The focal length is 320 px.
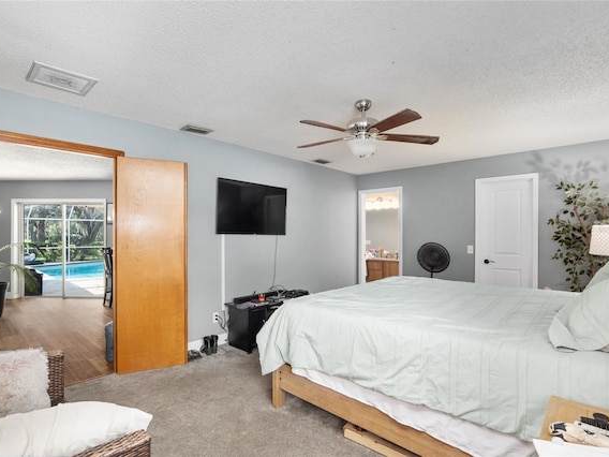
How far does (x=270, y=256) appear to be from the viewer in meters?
4.43

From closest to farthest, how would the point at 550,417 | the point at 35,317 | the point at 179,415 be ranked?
1. the point at 550,417
2. the point at 179,415
3. the point at 35,317

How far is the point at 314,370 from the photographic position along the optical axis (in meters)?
2.13

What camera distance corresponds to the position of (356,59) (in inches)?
79.2

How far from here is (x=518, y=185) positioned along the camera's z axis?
14.1 feet

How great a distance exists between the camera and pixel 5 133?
7.75 ft

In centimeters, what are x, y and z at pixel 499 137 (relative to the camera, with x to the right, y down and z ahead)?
(217, -101, 365)

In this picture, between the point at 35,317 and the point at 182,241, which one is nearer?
the point at 182,241

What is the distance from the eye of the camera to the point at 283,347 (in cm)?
226

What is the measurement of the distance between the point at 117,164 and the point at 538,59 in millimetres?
3313

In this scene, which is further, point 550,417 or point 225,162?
point 225,162

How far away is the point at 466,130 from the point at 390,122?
1.62 metres

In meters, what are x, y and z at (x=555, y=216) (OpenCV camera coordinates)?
(3.05, -0.15, 4.00)

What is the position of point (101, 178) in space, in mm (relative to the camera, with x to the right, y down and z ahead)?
(-4156, -1016, 6327)

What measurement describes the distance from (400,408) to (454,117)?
100 inches

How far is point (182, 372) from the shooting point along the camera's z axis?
2.95 meters

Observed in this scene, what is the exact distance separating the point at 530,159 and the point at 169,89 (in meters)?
4.31

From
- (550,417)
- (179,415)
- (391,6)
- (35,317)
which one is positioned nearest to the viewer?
(550,417)

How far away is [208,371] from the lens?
2982mm

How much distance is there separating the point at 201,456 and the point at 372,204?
608 centimetres

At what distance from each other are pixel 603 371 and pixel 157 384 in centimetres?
293

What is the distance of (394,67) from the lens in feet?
6.93

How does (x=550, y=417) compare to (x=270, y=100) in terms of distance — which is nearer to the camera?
(x=550, y=417)
